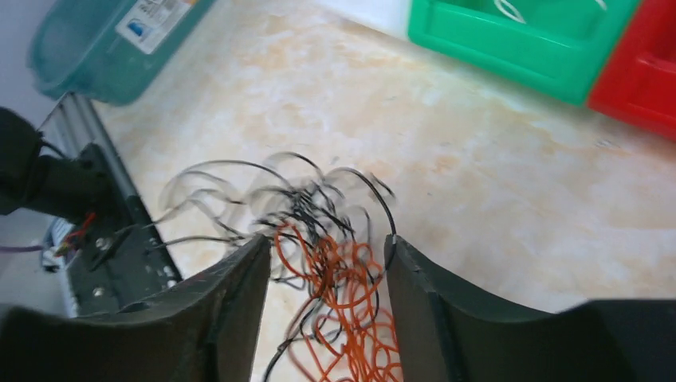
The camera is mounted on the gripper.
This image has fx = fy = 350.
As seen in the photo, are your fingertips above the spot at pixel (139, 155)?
no
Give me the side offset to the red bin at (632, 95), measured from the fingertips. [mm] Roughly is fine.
137 mm right
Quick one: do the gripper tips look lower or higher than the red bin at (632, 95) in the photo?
lower
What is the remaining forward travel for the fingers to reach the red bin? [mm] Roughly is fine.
52 mm
